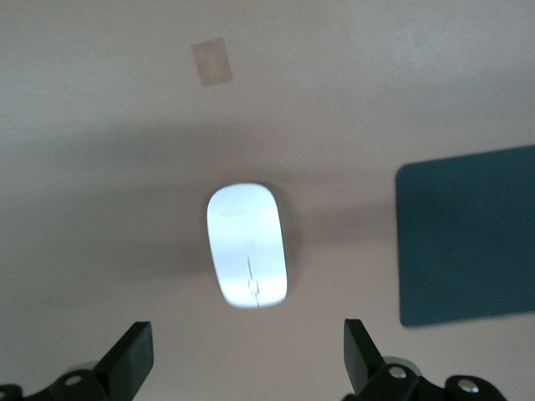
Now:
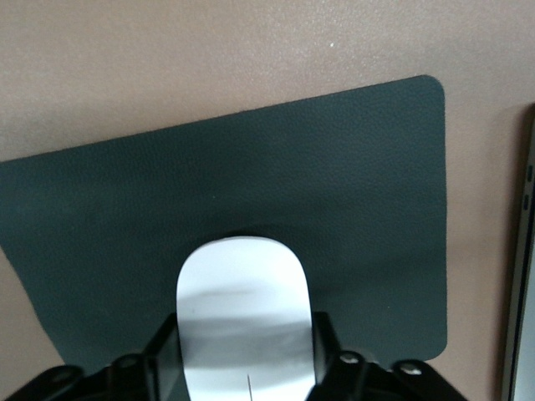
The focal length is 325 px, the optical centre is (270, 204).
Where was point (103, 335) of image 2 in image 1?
[426, 265]
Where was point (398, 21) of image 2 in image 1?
out of view
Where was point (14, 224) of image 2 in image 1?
[407, 196]
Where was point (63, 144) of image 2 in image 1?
[447, 156]
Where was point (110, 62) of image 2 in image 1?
[487, 115]
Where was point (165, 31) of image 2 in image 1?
[519, 101]
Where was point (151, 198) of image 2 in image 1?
[482, 187]
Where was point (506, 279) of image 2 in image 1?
out of view
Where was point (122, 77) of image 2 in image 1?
[490, 123]
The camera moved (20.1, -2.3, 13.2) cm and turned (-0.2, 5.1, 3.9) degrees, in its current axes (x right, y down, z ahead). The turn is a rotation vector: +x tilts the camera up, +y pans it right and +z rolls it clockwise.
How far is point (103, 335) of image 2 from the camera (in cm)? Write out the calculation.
Same point in image 1: (426, 265)
Lens distortion: small
Corrected for the turn = (426, 265) rotated by (0.2, -5.1, -3.9) degrees = (395, 252)
Parallax in x = 395 - 103 = 292 px
Pixels from centre = 395 - 270 = 125 px
Depth = (focal length * move right - pixels from centre * move ahead) / parallax = (325 * 20.1 - 125 * 13.2) / 292 = (6532.5 - 1650) / 292 = 4882.5 / 292 = 16.7 cm
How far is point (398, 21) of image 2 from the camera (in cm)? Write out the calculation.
Same point in image 1: out of view, so can't triangulate
Estimated depth ≈ 13.2 cm
